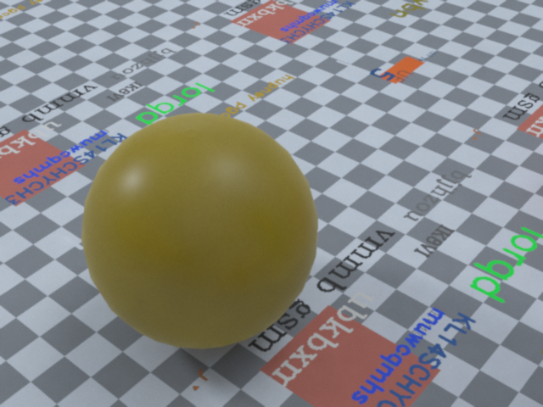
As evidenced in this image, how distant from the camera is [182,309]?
21.3 cm

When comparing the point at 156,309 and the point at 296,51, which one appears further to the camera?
the point at 296,51

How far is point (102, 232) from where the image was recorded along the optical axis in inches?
8.52

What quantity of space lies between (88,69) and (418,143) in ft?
0.566

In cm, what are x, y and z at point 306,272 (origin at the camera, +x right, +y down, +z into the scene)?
(1.0, 2.0, 23.1)

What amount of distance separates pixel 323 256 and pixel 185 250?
89 mm

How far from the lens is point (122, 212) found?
8.35 inches

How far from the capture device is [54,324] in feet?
0.860

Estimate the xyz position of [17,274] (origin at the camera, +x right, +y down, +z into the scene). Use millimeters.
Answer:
(-92, 26, 282)

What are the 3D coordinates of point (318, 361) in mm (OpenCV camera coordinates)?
(15, 50, 247)

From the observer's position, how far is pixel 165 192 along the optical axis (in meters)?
0.209

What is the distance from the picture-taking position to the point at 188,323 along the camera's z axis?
216 mm

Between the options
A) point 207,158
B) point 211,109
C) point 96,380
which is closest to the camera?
point 207,158

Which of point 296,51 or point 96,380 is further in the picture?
point 296,51

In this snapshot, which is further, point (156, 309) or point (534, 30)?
point (534, 30)

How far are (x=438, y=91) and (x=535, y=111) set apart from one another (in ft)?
0.150

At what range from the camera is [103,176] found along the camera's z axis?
224mm

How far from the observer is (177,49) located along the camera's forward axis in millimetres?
411

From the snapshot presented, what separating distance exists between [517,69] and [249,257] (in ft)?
0.763

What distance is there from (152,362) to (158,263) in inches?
2.13

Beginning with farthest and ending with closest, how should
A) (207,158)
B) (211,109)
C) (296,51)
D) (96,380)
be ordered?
(296,51), (211,109), (96,380), (207,158)

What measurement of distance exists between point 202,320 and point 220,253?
0.83 inches

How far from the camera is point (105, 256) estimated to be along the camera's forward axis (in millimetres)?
216
